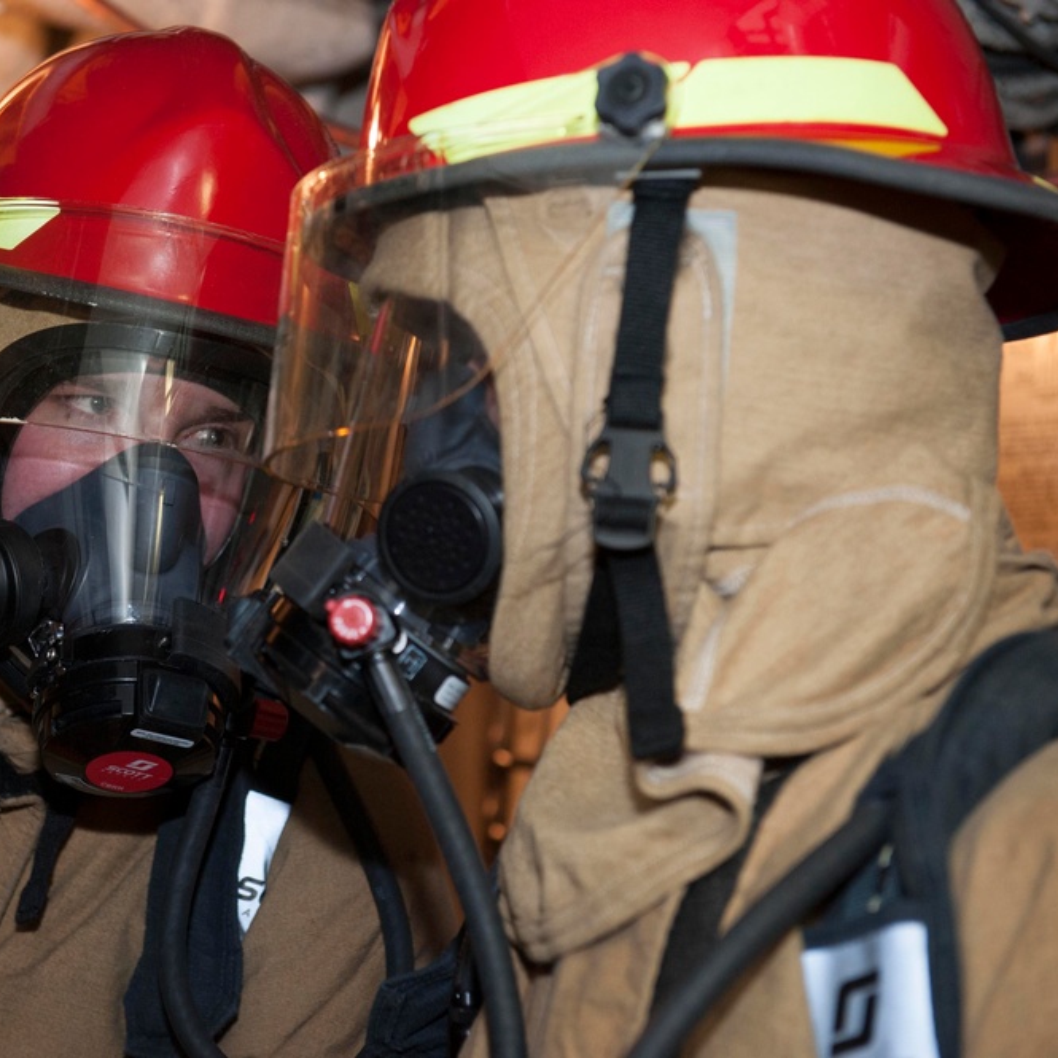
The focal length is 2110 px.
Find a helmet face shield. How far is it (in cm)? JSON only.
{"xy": [93, 392], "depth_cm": 99.2}
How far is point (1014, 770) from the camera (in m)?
0.74
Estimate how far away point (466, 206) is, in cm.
84.0
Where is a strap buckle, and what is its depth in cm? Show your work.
Position in the image: (627, 484)
Edge pixels: (621, 549), (634, 427)
Size in pixels = sqrt((634 - 621)^2 + (549 - 427)^2) = 123 px
Actual size ≈ 4.5 cm
Distance from the camera = focal length * actual size / size in pixels = 2110 * 4.5 / 123 = 77.2 cm
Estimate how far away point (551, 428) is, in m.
0.80
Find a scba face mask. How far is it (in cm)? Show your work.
Position in the image: (91, 525)
Edge pixels: (34, 296), (148, 793)
Size in pixels = sqrt((148 - 34)^2 + (793 - 296)^2) = 510 px
Actual size ≈ 23.8 cm
Distance from the camera = focal length * actual size / size in pixels = 2110 * 23.8 / 510 = 98.5 cm
